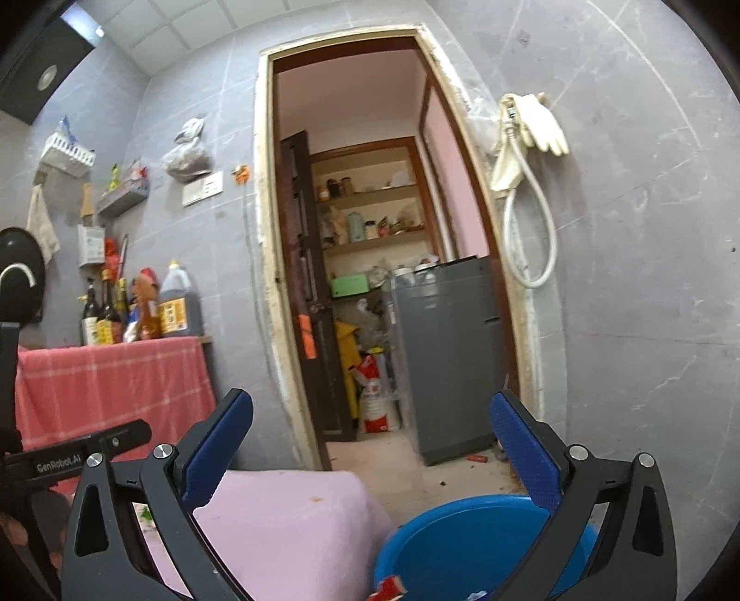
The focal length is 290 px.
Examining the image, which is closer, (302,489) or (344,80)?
(302,489)

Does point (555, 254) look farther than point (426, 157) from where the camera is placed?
No

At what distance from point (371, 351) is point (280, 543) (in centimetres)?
157.9

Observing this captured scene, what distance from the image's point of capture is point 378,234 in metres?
2.091

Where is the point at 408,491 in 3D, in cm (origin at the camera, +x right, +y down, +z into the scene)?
(16.3, 73.2, 95.9)

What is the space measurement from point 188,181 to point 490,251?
109.0cm

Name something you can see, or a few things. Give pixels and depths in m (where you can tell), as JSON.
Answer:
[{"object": "open doorway", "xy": [370, 259], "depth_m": 2.111}, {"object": "red-and-white wrapper", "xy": [391, 586]}, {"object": "blue basin", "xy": [467, 541], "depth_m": 0.313}, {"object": "grey appliance", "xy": [453, 351], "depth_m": 1.121}]

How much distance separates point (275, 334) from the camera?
79.2 cm

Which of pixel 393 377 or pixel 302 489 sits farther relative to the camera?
pixel 393 377

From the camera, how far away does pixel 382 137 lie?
202.6 centimetres

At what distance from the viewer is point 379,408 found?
1.634 meters

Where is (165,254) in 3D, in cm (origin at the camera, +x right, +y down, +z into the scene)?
(-71.1, -19.2, 80.6)

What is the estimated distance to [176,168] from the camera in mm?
729

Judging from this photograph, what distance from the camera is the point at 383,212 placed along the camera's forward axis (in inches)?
84.27

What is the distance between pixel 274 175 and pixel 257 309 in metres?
0.466

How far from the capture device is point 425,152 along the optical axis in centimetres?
191.4

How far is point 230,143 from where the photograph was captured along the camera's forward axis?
0.807m

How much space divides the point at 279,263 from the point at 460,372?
820 millimetres
